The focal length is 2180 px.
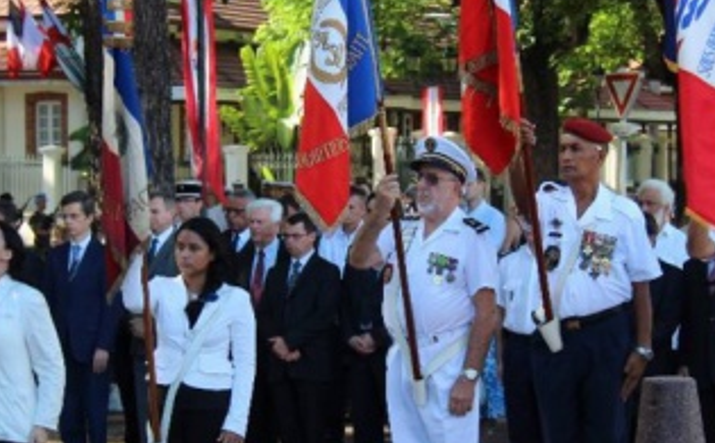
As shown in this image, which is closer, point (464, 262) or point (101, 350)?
point (464, 262)

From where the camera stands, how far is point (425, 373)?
33.4 feet

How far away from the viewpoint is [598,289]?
10.0m

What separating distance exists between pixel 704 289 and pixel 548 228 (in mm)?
3005

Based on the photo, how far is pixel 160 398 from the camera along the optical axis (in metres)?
11.4

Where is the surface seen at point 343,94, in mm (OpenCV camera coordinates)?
(-68, -640, 11014)

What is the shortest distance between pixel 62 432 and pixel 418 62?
29.3 m

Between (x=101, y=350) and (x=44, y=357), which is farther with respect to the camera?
(x=101, y=350)

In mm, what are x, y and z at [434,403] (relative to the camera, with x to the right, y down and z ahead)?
(360, 848, 10161)

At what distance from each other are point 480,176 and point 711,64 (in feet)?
20.3

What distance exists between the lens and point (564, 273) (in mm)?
10015

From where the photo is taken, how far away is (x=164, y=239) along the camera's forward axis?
1533 cm

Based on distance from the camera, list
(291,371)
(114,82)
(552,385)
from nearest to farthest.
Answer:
1. (552,385)
2. (114,82)
3. (291,371)

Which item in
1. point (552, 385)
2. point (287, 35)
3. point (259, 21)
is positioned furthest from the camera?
point (259, 21)

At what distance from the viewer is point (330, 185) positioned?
1101 cm

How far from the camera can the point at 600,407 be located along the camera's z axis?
10007 millimetres

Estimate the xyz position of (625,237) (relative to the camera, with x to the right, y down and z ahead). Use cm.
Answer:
(124, 7, 1006)

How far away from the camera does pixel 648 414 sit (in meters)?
10.6

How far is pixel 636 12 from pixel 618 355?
86.9ft

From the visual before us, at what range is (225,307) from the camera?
10.4 metres

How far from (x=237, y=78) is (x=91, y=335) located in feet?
141

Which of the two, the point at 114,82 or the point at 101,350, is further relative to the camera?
the point at 101,350

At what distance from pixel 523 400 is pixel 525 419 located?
0.14m
